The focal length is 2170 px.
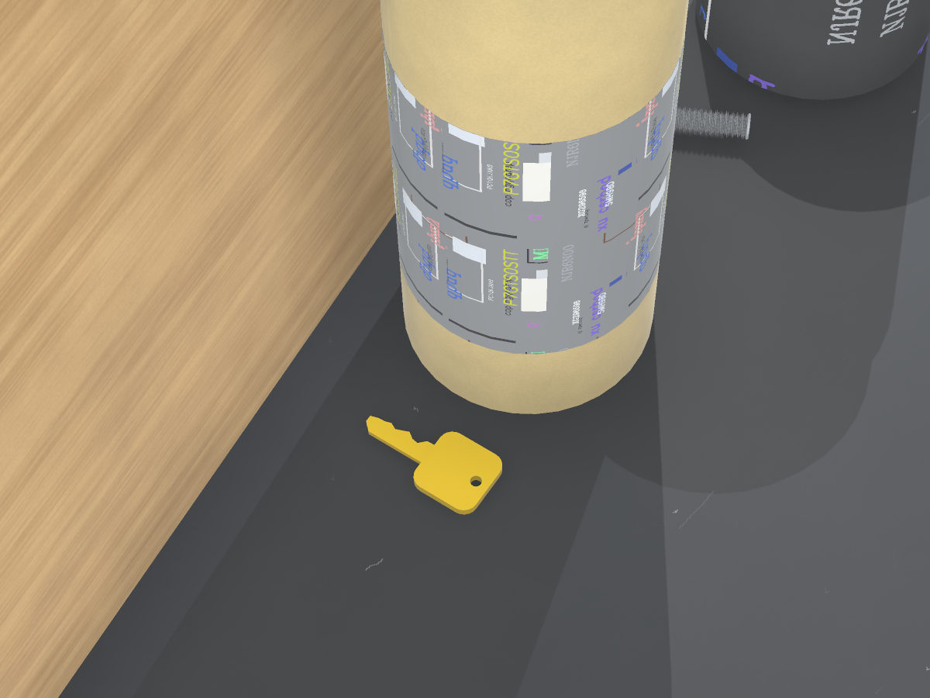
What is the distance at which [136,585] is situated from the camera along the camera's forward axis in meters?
0.709

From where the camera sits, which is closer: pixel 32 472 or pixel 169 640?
pixel 32 472

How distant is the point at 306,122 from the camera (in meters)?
0.672

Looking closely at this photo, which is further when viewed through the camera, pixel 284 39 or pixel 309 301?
pixel 309 301

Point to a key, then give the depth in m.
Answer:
(445,465), 0.727 m

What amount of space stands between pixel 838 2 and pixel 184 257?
0.856ft

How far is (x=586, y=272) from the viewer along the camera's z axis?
670mm

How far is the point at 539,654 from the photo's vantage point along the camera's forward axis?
0.695 metres

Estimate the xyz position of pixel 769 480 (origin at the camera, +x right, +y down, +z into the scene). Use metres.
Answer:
(0.102, 0.044, 0.726)

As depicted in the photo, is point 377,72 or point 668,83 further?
point 377,72

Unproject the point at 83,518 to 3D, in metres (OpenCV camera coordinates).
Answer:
(-0.114, 0.051, 0.647)

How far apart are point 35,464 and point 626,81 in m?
0.195

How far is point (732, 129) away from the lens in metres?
0.786

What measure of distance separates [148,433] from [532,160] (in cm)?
14.9

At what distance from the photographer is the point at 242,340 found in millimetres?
701

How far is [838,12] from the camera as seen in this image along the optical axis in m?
0.757

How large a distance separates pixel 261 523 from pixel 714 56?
9.97 inches

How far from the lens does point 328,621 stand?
2.302 feet
